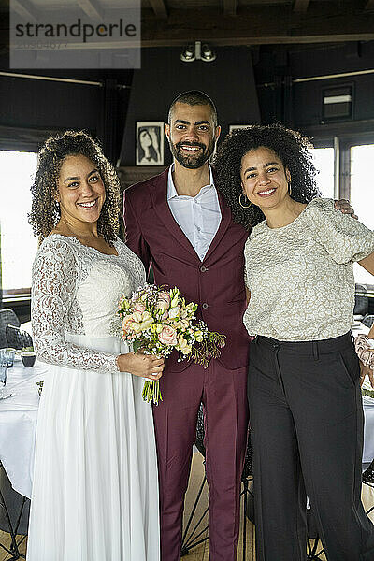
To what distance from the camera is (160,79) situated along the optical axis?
7.40m

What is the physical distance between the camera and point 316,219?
7.38 ft

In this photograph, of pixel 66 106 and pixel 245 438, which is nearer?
pixel 245 438

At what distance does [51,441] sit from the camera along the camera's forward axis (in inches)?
89.1

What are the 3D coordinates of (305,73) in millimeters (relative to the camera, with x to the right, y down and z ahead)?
(1444, -2529, 7516)

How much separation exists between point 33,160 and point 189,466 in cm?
577

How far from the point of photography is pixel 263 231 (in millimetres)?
2436

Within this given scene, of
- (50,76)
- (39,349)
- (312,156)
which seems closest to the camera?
(39,349)

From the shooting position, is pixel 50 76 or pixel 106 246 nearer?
pixel 106 246

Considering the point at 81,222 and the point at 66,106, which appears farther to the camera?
the point at 66,106

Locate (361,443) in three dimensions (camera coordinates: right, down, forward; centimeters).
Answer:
(64, 60, 227)

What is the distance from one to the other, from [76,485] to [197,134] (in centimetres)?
152

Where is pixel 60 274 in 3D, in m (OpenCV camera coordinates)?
(-0.45, -0.02, 2.17)

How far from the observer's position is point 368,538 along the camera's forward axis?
224 centimetres

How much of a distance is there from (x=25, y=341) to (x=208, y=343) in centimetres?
248

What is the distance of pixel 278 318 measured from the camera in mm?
2232

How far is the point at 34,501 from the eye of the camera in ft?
7.55

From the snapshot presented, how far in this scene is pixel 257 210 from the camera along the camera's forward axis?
2588 millimetres

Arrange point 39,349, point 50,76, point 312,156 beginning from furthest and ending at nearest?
point 50,76
point 312,156
point 39,349

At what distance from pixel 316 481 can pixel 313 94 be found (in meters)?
6.12

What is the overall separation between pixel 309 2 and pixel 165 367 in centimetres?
487

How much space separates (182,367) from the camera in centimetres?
249

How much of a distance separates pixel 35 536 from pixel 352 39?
18.9 feet
